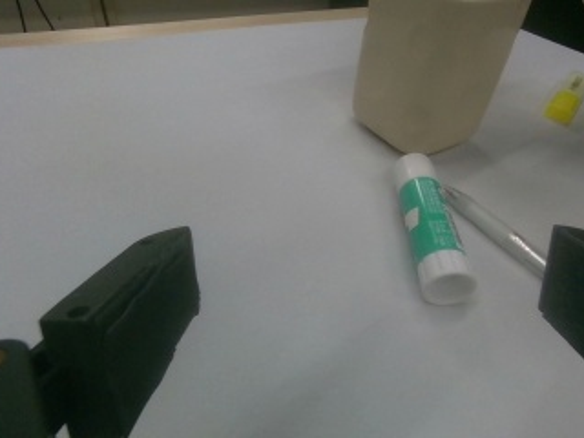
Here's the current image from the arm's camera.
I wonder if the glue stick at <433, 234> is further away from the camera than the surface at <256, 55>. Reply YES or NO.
NO

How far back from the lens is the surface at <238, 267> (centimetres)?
~20.0 centimetres

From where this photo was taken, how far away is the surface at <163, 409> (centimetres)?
~15.0 centimetres

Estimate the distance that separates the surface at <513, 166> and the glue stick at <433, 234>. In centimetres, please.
~14.3 centimetres

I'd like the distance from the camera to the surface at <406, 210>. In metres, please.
~0.213 metres

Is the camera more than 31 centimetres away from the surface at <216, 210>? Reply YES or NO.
NO

